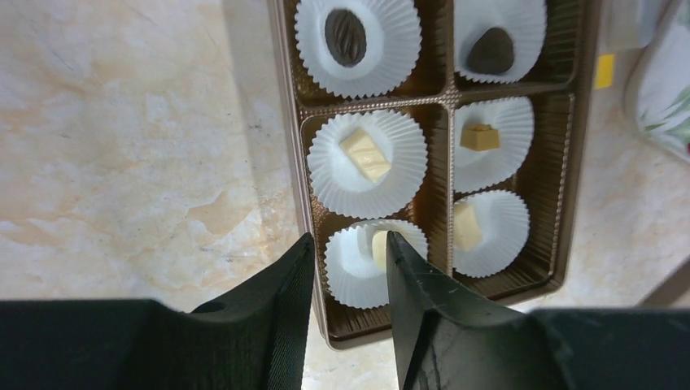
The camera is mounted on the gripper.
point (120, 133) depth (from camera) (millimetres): 216
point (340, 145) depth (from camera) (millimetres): 238
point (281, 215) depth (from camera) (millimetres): 261
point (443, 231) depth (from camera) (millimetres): 252
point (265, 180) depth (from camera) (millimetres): 250
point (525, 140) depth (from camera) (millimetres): 270
